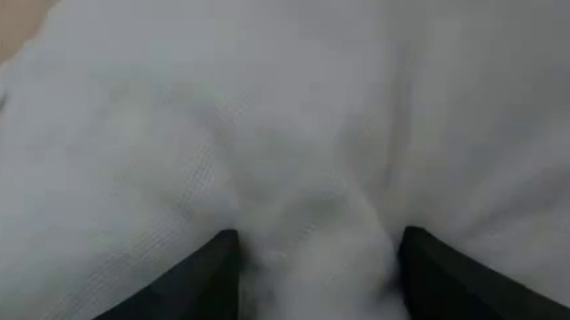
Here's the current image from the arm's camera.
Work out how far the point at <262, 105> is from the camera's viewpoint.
The depth is 4.5 inches.

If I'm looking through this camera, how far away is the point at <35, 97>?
Somewhere near 4.8 inches.

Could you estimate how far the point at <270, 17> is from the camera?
5.1 inches.

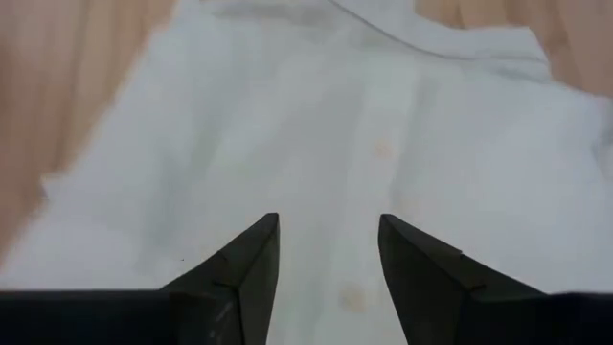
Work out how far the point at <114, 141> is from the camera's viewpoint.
The depth is 9.7 inches.

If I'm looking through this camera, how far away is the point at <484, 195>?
Somewhere near 9.4 inches.

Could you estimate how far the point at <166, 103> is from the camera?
10.1 inches.

